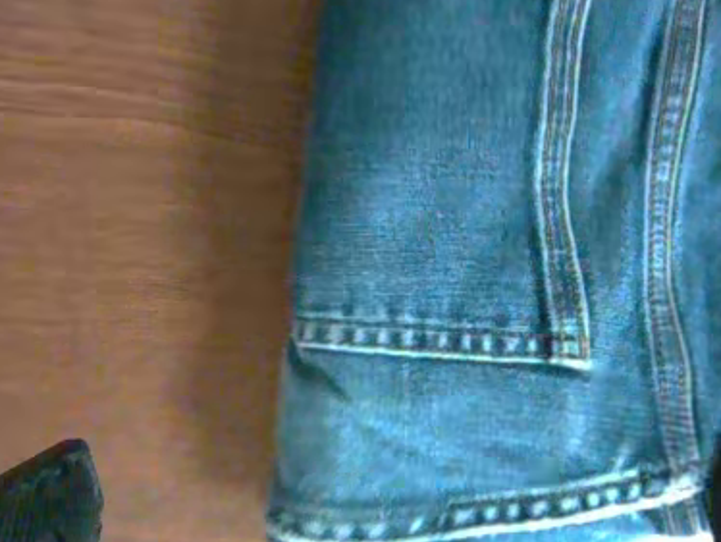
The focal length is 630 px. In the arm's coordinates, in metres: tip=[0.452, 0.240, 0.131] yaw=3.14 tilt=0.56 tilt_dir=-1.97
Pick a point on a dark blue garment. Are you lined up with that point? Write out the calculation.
Dark blue garment: pixel (600, 78)
Spot straight below the gripper: (328, 381)
Offset right in the picture: about 0.085 m
Offset up in the picture: about 0.096 m
Picture right, in the arm's axes = (cos(yaw), sin(yaw)) = (cos(3.14), sin(3.14)) = (-1.000, 0.002)
Picture up, in the arm's axes = (-sin(yaw), cos(yaw)) = (-0.002, -1.000)
Move = offset right * picture right + offset up * picture up = 0.085 * (-1.000, 0.002) + 0.096 * (-0.002, -1.000) = (-0.085, -0.096) m
Goal = tip + move = (0.452, 0.240) + (-0.085, -0.096) = (0.367, 0.144) m
Length of the move = sqrt((-0.085)^2 + (-0.096)^2) = 0.128 m
Lined up (within 0.02 m)? 0.128 >= 0.02, so no
